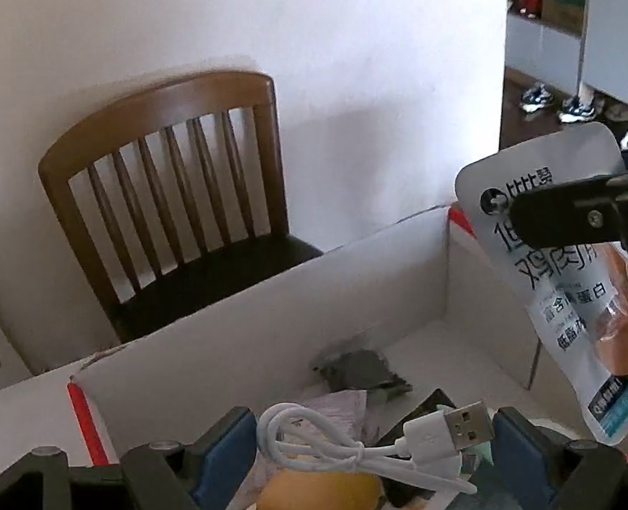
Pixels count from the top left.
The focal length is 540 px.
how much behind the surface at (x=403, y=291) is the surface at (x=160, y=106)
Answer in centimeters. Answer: 52.0cm.
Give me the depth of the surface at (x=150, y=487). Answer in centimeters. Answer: 8.2cm.
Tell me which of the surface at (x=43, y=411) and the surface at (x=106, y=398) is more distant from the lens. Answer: The surface at (x=43, y=411).
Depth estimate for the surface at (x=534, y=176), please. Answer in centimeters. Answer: 16.3cm.
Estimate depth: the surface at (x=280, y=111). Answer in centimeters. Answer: 107.8cm.
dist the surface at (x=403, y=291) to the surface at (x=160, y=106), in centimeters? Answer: 68.6cm.
